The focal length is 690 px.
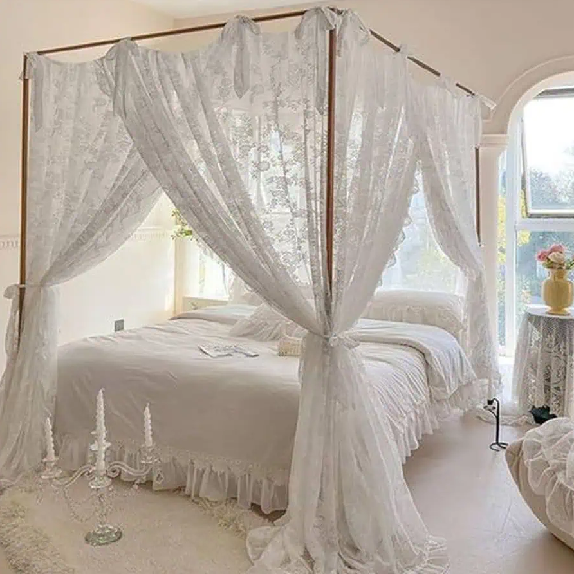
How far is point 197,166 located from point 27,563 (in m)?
1.63

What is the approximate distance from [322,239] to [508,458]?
1.25m

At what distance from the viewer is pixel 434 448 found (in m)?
3.89

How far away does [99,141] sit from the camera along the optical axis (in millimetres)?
3183

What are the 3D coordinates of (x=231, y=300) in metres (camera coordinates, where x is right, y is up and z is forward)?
(-0.37, -0.09, 4.68)

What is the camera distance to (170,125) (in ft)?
9.13

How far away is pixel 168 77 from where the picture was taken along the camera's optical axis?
2.81m

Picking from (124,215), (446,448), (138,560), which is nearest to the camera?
(138,560)

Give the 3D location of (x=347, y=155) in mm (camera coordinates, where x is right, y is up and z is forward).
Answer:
(229, 495, 2602)

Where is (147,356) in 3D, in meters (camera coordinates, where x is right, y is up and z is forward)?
(-0.68, -0.34, 3.36)

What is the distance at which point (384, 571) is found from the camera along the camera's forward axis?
97.5 inches

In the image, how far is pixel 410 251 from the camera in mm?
4841

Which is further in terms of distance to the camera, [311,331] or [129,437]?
[129,437]

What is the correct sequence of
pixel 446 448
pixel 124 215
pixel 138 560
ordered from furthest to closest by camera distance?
pixel 446 448 > pixel 124 215 > pixel 138 560

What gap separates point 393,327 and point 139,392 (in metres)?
1.62

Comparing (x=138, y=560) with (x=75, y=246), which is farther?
(x=75, y=246)

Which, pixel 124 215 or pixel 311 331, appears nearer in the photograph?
pixel 311 331

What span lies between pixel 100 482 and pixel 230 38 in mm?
1759

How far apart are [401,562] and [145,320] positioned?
371cm

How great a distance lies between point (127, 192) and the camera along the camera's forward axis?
3.16m

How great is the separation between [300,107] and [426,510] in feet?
6.02

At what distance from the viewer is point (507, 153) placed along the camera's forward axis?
5.47 metres

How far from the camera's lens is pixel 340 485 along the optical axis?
2.57 meters
